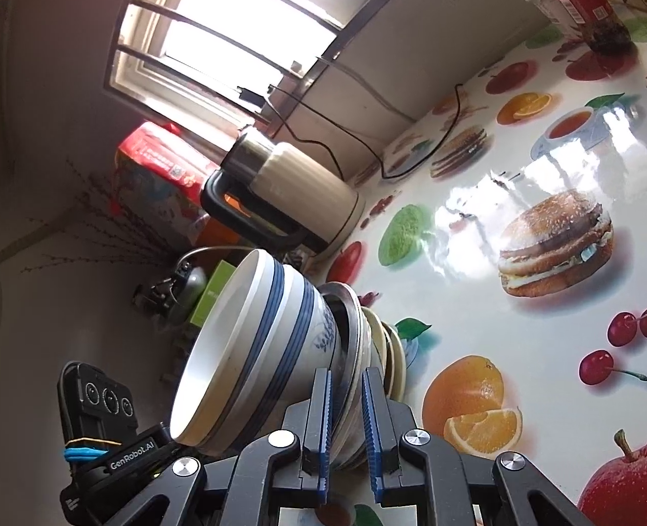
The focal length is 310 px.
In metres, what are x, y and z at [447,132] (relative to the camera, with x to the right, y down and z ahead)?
(0.176, -0.194, 0.399)

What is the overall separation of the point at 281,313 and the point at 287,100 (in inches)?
24.40

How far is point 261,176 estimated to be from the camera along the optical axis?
460 millimetres

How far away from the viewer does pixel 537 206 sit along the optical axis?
19.9 centimetres

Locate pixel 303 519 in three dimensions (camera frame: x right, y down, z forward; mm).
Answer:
(-23, 240, 221)

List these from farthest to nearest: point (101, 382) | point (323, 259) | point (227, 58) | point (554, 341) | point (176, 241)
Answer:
1. point (176, 241)
2. point (227, 58)
3. point (323, 259)
4. point (101, 382)
5. point (554, 341)

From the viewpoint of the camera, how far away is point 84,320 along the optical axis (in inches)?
35.99

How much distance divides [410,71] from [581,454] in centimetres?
60.4

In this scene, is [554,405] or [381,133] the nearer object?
[554,405]

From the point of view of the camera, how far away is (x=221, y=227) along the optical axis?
0.665 meters

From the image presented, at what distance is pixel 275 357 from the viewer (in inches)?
4.44

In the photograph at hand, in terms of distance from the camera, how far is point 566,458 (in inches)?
3.67

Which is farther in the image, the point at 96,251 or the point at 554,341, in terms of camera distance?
the point at 96,251

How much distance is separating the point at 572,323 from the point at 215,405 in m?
0.187

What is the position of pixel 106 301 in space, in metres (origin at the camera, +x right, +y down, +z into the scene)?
(-0.841, 0.125, 0.985)

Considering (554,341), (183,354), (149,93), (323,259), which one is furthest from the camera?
(183,354)

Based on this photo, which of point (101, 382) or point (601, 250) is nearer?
point (601, 250)

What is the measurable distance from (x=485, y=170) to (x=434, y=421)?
0.244m

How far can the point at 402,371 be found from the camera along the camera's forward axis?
0.706ft

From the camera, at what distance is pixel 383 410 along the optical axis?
86 mm

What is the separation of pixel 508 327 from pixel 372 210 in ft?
1.092

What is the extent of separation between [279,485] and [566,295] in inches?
7.16

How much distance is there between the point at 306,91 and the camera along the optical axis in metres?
0.584
